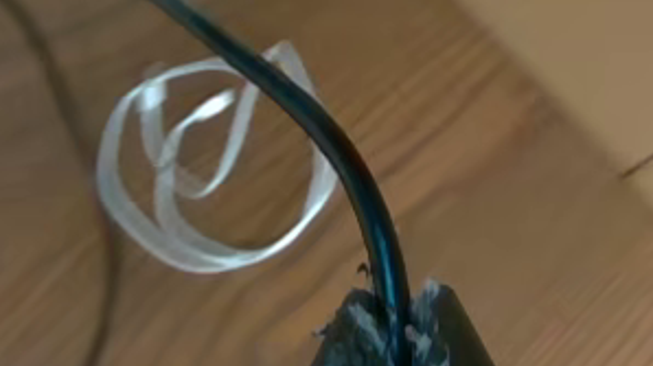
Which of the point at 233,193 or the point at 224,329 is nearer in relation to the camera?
the point at 224,329

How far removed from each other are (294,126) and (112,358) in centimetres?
17.2

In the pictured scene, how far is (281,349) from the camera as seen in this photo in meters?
0.417

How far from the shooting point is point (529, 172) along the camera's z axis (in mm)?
485

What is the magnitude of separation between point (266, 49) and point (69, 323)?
0.207 m

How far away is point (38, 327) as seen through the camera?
0.401 meters

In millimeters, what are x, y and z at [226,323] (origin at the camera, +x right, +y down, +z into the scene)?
(-55, 77, 417)

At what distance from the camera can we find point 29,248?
0.414m

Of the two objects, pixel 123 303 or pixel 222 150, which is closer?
pixel 123 303

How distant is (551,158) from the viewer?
49.2cm

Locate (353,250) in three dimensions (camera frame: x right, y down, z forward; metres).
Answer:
(0.018, 0.041, 0.445)

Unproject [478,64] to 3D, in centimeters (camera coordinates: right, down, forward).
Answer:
(11.2, -8.7, 51.0)

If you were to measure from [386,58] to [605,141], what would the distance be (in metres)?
0.168

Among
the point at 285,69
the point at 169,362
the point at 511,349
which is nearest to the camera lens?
the point at 169,362

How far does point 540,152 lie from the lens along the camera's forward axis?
19.39 inches

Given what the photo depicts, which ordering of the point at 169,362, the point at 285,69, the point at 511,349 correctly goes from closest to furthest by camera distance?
1. the point at 169,362
2. the point at 511,349
3. the point at 285,69

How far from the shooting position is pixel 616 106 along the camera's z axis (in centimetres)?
46.5

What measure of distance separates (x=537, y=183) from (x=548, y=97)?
0.231ft

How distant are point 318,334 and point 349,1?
0.237 metres

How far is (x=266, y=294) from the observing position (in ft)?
1.401

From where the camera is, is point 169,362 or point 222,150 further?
point 222,150

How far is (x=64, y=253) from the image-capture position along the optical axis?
0.417 metres

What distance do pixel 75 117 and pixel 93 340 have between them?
13.4 cm
